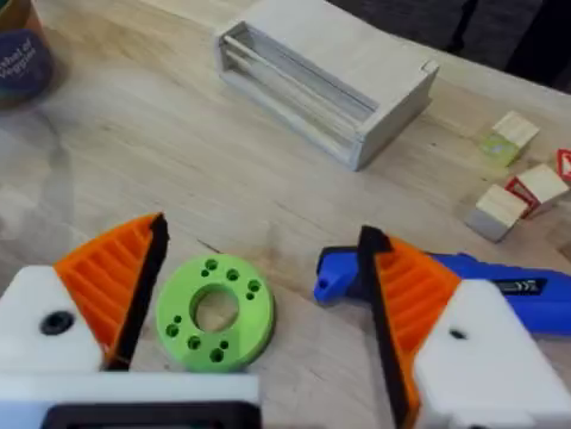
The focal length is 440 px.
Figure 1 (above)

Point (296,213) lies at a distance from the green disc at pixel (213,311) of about 4.4 inches.
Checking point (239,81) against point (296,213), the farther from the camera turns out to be point (239,81).
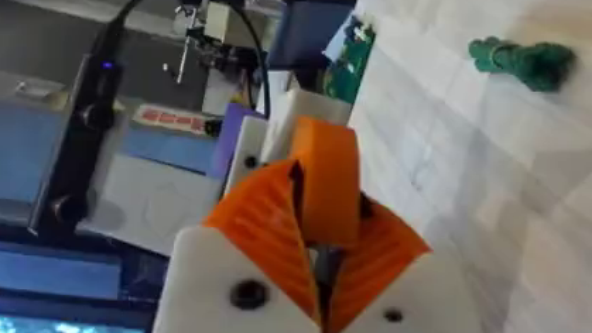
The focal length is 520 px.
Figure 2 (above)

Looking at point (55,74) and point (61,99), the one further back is point (55,74).
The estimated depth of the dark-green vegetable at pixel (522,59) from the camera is 12.8 inches.
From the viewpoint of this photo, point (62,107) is 117.3 inches away.
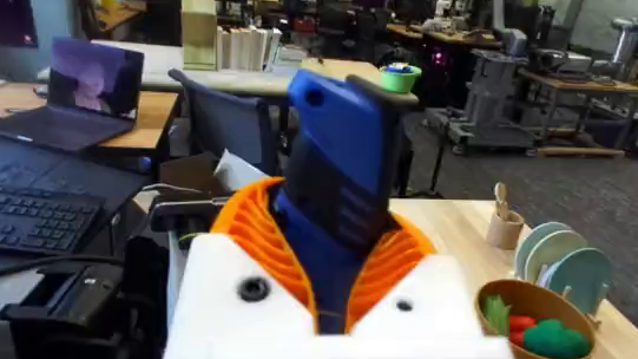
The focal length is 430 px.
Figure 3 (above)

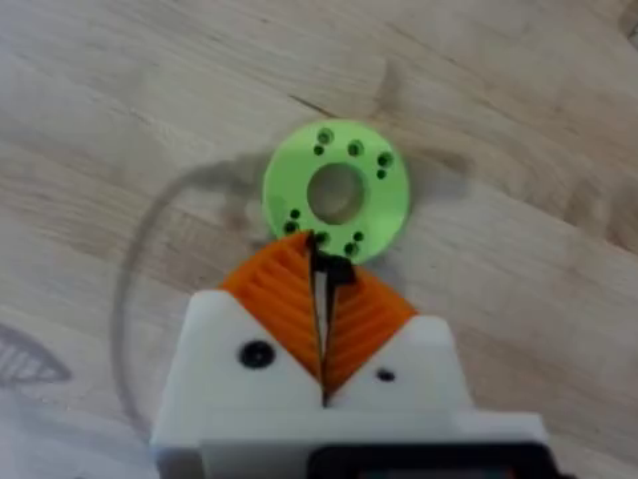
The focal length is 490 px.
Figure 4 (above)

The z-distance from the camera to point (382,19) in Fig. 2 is 28.7 inches.
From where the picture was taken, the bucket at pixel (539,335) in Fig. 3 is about 19.5 inches away.
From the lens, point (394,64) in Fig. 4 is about 11.9 inches away.
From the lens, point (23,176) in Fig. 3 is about 31.4 inches away.
